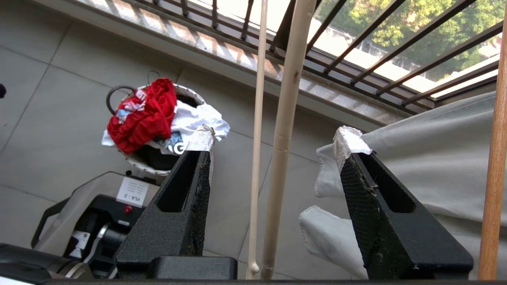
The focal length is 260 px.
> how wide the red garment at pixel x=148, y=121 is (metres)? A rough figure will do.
approximately 0.16 m
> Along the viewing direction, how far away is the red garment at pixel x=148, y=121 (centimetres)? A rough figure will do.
approximately 86 cm
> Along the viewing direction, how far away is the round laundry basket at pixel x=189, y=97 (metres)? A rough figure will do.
approximately 1.03 m
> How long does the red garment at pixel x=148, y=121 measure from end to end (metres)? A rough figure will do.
approximately 0.26 m
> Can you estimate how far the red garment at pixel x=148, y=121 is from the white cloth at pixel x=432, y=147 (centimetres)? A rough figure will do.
approximately 79 cm
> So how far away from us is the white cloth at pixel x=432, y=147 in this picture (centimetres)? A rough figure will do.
approximately 50 cm
